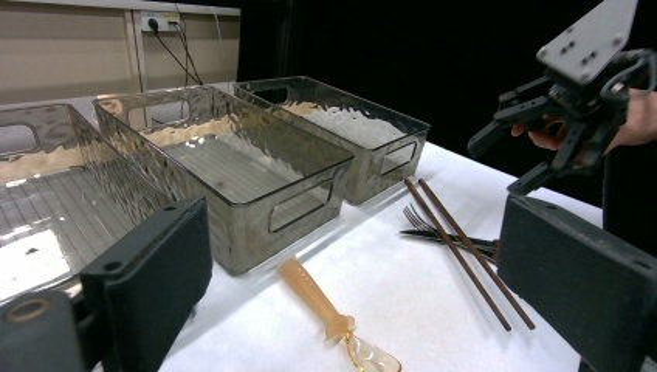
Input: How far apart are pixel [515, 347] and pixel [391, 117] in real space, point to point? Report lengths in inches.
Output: Approximately 13.4 inches
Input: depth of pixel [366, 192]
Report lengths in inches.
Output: Approximately 16.0 inches
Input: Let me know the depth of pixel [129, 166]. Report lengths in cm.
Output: Approximately 27.5 centimeters
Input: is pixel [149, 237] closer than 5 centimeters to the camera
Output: No
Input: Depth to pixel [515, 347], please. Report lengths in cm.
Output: Approximately 26.6 centimeters
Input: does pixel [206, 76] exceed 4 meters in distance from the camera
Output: No
